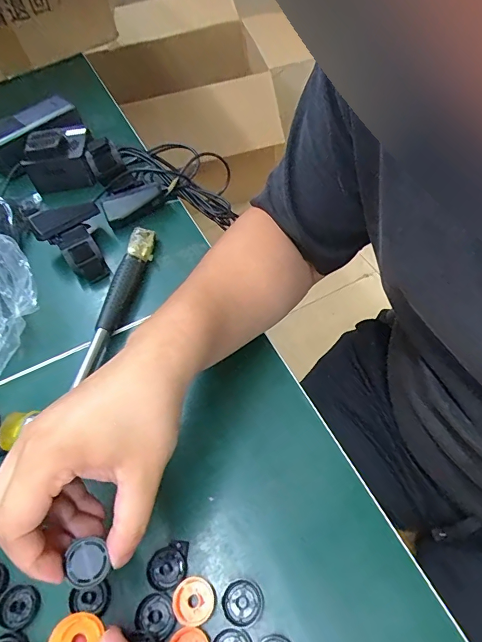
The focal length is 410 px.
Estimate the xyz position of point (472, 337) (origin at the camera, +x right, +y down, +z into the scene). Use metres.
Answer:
(0.155, 0.011, 0.274)

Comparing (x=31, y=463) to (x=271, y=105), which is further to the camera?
(x=271, y=105)

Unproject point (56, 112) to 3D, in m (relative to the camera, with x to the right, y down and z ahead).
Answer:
(-0.244, -0.278, 0.545)

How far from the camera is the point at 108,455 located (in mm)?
218

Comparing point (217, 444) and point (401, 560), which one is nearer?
point (401, 560)

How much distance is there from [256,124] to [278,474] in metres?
1.139

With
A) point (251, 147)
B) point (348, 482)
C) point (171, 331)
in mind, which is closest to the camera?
point (171, 331)

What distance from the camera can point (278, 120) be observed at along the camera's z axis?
1271 millimetres

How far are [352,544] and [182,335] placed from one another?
184 mm

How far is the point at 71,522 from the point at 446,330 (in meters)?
0.277

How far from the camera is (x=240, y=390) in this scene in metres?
0.340

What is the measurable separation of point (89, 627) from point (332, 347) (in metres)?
0.455

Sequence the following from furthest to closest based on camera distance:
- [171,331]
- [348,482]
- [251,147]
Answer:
1. [251,147]
2. [348,482]
3. [171,331]

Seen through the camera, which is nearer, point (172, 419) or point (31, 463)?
point (31, 463)

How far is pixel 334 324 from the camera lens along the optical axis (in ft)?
1.942

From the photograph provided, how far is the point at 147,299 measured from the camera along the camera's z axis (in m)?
0.419

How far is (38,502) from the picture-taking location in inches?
7.97

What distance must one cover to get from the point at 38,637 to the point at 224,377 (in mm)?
212

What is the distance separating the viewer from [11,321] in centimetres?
38.0

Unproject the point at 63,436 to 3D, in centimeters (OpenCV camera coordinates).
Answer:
(-9.1, 5.9, 21.0)

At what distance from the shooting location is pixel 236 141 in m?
1.166

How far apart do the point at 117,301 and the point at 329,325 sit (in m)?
0.315

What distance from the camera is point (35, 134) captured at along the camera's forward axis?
1.666 ft
